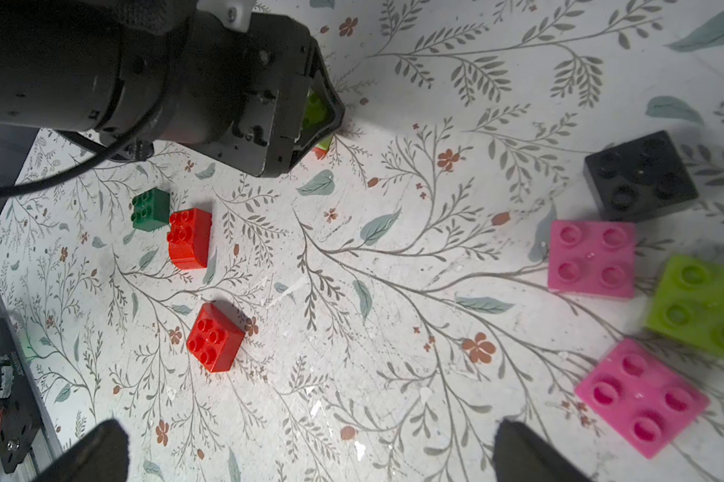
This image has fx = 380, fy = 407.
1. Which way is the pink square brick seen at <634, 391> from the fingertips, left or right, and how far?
About 130 millimetres to the right, I think.
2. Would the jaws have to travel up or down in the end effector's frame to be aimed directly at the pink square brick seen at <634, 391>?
Move down.
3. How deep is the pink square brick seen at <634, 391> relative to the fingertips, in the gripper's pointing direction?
Still 49 millimetres.
